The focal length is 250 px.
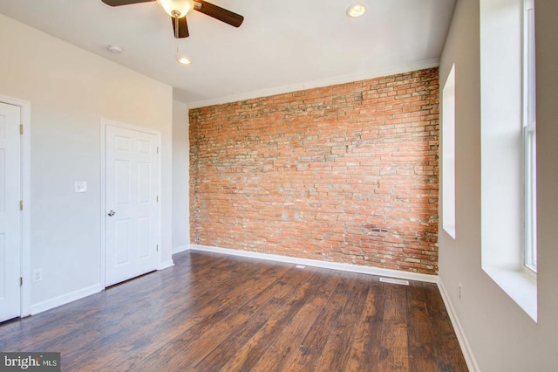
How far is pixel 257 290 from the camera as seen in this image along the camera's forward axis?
3.14 meters

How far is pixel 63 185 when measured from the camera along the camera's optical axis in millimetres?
2811

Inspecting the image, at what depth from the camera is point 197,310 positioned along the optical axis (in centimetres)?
263

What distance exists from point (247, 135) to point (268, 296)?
2.78 m

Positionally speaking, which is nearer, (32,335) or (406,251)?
(32,335)

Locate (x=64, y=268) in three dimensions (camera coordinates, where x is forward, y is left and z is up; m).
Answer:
(2.82, 2.40, -0.92)

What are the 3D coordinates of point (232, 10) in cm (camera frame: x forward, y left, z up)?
(233, 43, 162)

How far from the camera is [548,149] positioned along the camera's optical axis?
91 centimetres

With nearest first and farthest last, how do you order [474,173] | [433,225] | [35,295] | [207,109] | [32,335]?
[474,173]
[32,335]
[35,295]
[433,225]
[207,109]

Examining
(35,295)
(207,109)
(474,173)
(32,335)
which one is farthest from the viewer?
(207,109)

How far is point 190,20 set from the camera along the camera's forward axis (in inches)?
97.4

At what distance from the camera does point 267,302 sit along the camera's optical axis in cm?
281

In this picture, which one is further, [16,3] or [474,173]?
[16,3]

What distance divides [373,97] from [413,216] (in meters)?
1.76

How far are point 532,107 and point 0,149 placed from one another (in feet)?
13.4

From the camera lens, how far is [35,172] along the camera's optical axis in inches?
102

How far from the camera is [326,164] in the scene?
395 centimetres

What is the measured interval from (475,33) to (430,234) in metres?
2.45

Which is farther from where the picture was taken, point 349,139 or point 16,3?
point 349,139

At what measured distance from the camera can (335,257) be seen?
391 centimetres

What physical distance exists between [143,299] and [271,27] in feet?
10.7

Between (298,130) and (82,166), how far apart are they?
2.96 meters

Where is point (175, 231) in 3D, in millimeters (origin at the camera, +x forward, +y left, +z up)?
(4922, 2010, -890)
